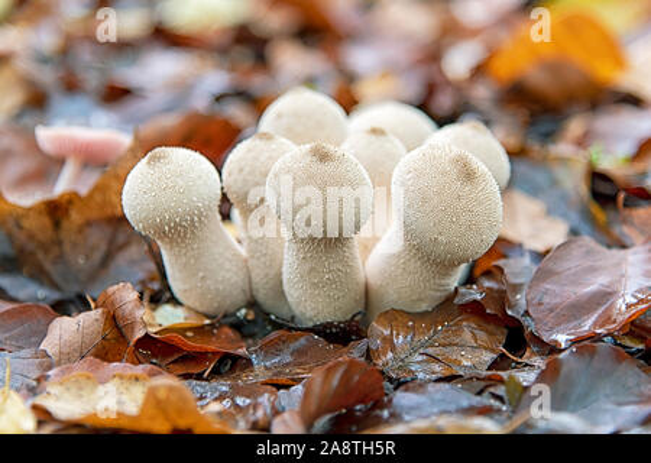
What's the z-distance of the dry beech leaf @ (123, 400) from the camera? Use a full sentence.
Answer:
The camera depth at the dry beech leaf @ (123, 400) is 0.221 meters.
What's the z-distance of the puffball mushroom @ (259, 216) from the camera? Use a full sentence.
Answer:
The camera depth at the puffball mushroom @ (259, 216) is 0.270 meters.
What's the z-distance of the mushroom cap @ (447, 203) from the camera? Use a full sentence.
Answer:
The camera depth at the mushroom cap @ (447, 203) is 0.239 meters.
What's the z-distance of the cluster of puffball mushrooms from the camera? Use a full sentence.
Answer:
The camera depth at the cluster of puffball mushrooms is 0.250 meters.
